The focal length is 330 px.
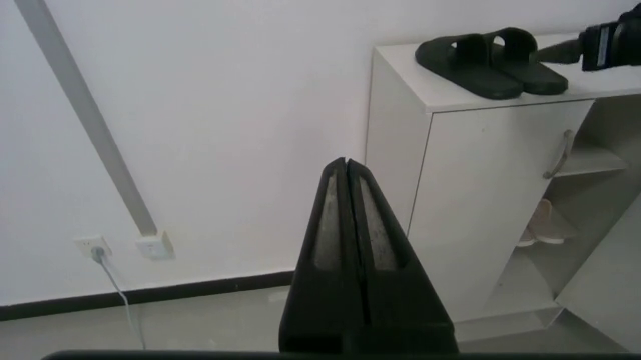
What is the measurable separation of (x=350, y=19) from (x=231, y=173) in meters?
0.36

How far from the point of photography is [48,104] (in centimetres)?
53.1

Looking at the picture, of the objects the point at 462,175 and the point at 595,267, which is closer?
the point at 462,175

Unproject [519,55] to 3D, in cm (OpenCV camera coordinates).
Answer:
(28.1, -17.7, 44.9)

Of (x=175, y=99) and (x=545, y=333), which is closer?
(x=175, y=99)

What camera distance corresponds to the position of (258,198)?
70.8 cm

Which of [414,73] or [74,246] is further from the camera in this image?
[74,246]

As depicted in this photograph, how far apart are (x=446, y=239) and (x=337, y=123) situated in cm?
28.8

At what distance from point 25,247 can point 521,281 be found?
45.02 inches

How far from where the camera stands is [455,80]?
1.335 ft

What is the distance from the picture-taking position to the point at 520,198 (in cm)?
48.6

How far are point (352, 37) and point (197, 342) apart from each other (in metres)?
0.77

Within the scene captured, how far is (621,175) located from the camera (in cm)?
56.6

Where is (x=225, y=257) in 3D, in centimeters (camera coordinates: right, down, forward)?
(-22.8, 18.6, 80.3)

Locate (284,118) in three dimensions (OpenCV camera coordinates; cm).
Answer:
(-6.2, -11.9, 61.0)

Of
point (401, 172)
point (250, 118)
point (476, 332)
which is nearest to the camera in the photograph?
point (401, 172)

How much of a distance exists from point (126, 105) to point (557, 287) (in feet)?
3.15

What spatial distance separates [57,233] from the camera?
687mm

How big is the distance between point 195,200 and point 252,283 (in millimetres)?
302

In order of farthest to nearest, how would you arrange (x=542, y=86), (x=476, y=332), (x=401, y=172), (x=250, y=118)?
(x=476, y=332)
(x=250, y=118)
(x=401, y=172)
(x=542, y=86)

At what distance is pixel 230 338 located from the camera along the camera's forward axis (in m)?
0.80

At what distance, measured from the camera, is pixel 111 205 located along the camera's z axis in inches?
26.15

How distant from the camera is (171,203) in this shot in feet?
2.24
